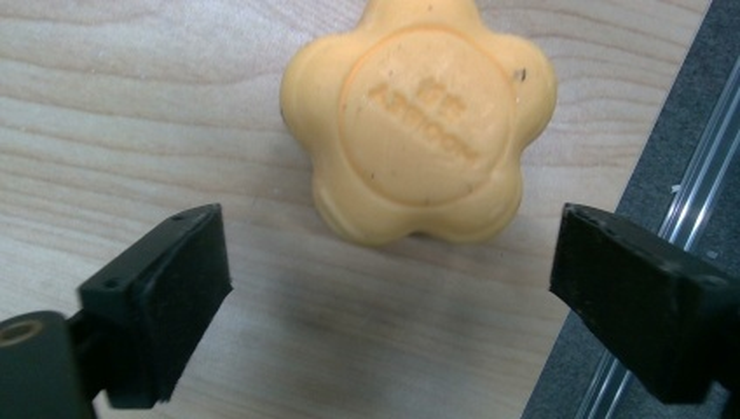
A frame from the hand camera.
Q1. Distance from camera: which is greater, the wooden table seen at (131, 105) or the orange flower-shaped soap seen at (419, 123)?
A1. The wooden table.

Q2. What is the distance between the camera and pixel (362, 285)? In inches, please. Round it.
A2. Roughly 5 inches.

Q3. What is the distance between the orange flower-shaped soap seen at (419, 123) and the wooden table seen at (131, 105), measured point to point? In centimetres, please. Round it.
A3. Roughly 9 centimetres.

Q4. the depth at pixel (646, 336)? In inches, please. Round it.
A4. Roughly 3 inches.

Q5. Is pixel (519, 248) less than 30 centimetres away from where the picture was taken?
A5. Yes.

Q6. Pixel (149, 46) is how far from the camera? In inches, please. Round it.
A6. Roughly 4 inches.

